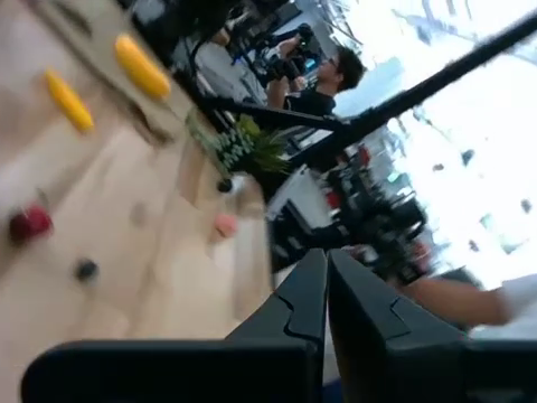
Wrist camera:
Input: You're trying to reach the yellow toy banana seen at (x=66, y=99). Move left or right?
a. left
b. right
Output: a
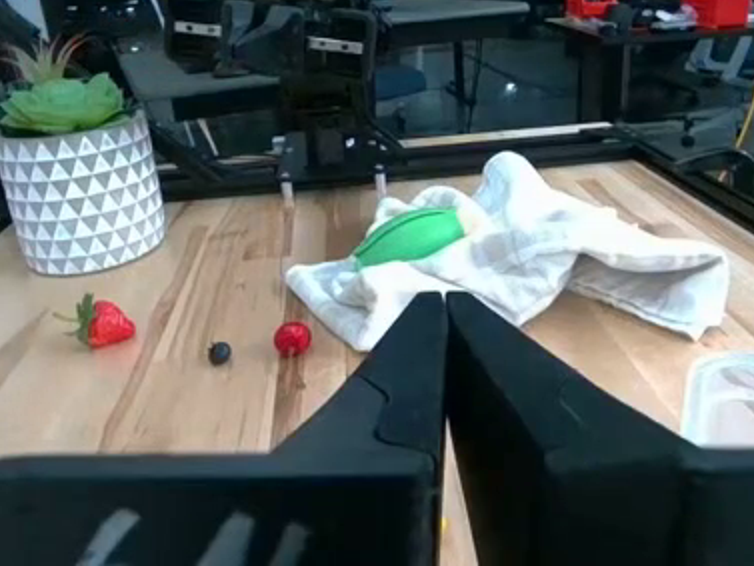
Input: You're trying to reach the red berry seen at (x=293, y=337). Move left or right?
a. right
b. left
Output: b
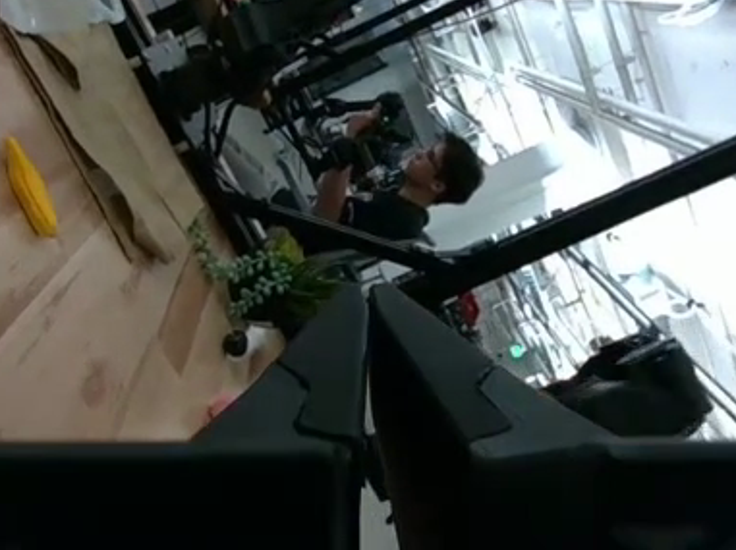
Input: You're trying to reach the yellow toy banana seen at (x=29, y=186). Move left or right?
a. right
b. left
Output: b
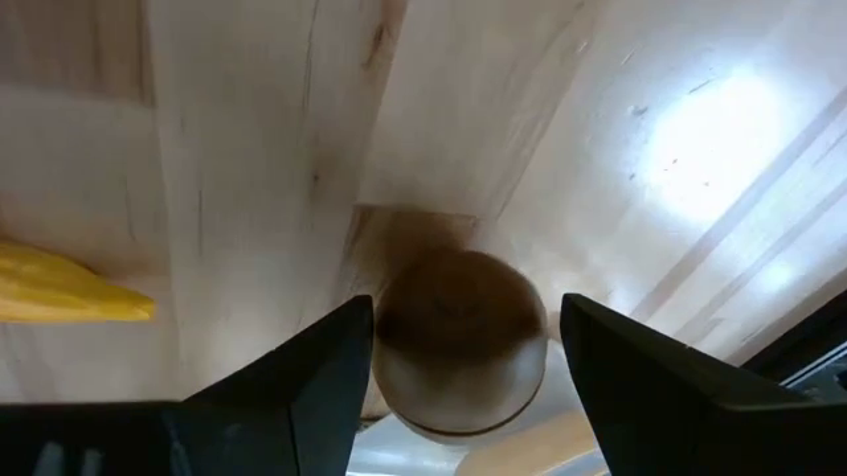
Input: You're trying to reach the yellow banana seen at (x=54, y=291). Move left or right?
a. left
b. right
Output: a
